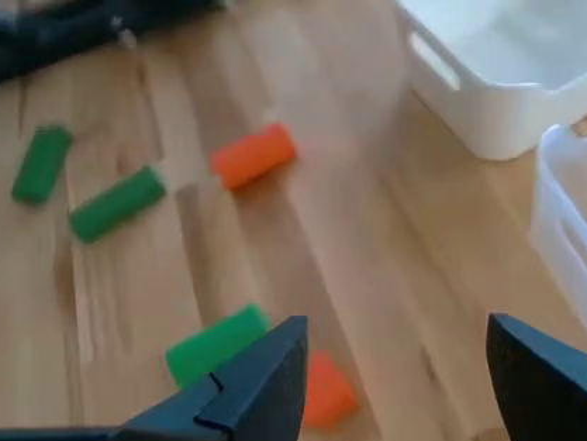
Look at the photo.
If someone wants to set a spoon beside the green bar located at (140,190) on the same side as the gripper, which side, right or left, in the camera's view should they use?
right
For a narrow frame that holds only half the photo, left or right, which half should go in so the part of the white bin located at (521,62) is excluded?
left
